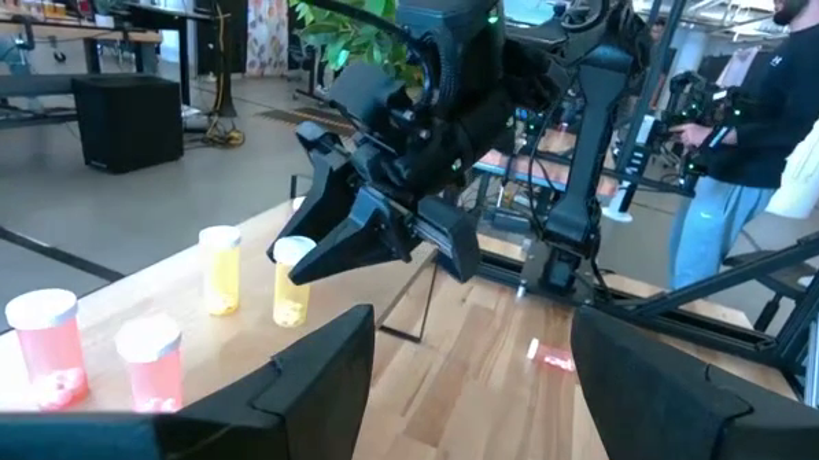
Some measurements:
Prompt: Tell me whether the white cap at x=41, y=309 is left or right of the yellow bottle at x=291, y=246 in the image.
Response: left

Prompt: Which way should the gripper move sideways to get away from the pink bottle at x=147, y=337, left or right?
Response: right

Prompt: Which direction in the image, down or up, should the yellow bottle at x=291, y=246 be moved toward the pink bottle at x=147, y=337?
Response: down

